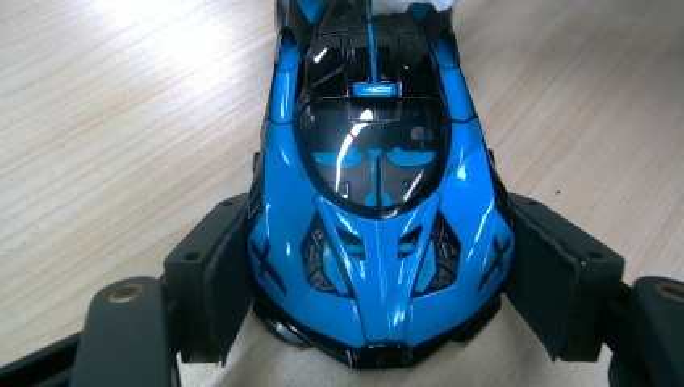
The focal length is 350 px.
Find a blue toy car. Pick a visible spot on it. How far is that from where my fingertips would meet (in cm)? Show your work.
Where the fingertips would meet: pixel (372, 216), depth ≈ 11.4 cm
Blue toy car: pixel (381, 242), depth ≈ 7.7 cm
Forward = object depth − fingertip depth = 7.7 − 11.4 = -3.7 cm
Right of the fingertips ≈ -0.1 cm
Down from the fingertips ≈ 0.3 cm
Distance = √(forward² + right² + down²) = √((-3.7)² + (-0.1)² + 0.3²) = 3.7 cm
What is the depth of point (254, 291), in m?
0.08
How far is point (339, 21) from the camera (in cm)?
10.0
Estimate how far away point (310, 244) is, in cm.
7.8
